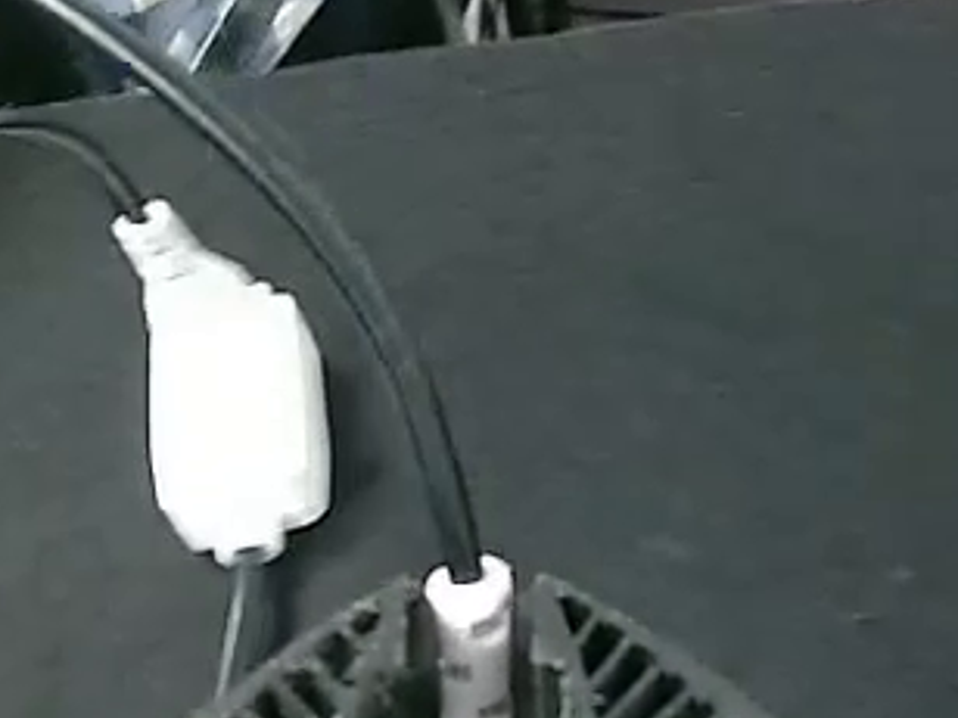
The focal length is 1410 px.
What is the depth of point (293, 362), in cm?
26.9
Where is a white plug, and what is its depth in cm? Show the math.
Location: (234, 359)
Edge pixels: (210, 251), (259, 558)
Apparent size = sqrt((259 - 210)**2 + (558 - 251)**2) = 311 px
Actual size ~ 5.9 cm
Depth = focal length * actual size / apparent size = 1410 * 5.9 / 311 = 26.7 cm
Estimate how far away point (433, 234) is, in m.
0.306
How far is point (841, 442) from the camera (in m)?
0.253
